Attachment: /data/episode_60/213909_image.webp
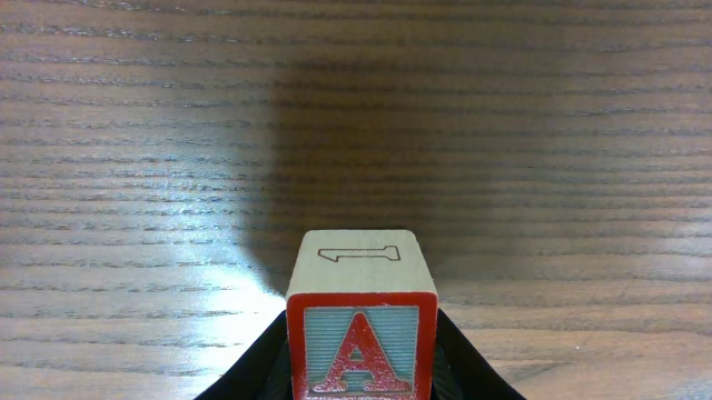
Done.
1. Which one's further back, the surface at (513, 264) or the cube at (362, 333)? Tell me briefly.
The surface at (513, 264), I'd say.
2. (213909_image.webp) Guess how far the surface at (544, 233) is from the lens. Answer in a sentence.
It's about 10.3 cm away.
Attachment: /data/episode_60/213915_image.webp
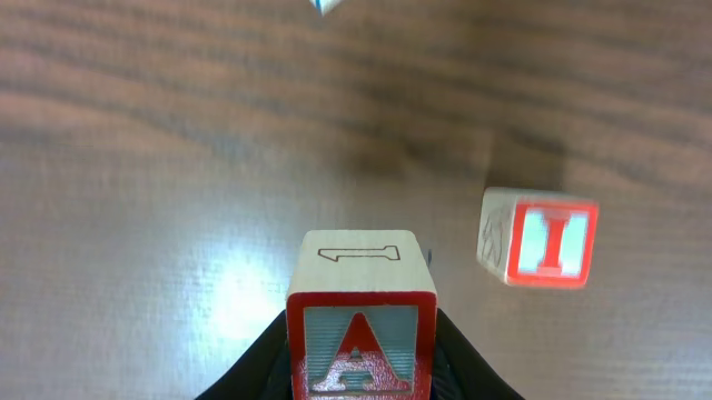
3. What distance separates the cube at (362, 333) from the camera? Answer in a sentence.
The cube at (362, 333) sits about 7.4 cm away.
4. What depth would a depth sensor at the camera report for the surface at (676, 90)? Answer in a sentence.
The surface at (676, 90) sits about 14.8 cm away.
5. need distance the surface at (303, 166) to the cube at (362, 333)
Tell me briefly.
About 8.7 cm.
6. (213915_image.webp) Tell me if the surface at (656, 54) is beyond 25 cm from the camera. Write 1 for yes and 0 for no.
0
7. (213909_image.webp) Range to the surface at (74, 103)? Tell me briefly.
Roughly 8.1 cm from the viewpoint.
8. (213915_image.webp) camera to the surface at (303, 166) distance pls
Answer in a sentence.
The depth is 14.7 cm.
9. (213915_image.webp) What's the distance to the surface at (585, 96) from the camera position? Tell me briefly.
Depth: 14.7 cm.
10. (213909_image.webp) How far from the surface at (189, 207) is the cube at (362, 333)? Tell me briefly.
5.3 cm or so.
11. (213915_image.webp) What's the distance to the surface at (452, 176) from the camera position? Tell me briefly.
15.0 cm from the camera.
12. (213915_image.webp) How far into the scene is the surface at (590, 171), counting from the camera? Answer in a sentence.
It's 15.2 cm away.
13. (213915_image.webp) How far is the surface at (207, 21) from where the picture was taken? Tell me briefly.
Approximately 13.9 cm.
